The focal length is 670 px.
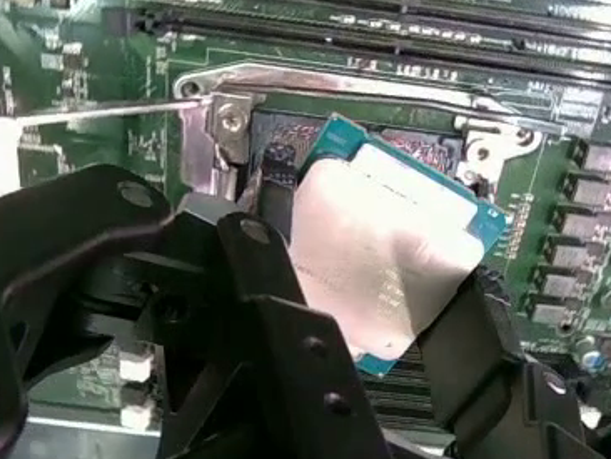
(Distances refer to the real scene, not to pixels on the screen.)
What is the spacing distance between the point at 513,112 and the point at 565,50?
0.02 meters

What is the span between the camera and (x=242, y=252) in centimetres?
10.4

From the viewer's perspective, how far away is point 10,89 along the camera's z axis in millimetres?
189

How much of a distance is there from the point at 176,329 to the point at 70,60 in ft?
0.36

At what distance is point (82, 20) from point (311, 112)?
0.07 meters

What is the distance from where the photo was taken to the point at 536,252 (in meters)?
0.20

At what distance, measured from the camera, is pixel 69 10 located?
0.589ft

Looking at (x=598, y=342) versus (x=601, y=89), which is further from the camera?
(x=598, y=342)

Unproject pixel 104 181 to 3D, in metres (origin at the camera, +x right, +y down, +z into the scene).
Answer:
(-0.031, -0.007, 0.105)

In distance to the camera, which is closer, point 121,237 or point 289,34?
point 121,237

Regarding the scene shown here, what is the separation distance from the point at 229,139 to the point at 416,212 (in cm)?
6.8

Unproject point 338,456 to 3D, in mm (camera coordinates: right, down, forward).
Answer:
(3, 24, 68)

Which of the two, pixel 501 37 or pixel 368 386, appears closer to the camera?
pixel 501 37

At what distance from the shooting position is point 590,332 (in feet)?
0.71

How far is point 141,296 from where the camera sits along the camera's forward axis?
103 millimetres

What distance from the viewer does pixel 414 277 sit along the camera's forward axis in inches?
5.73

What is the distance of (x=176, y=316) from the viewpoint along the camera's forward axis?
0.11 m
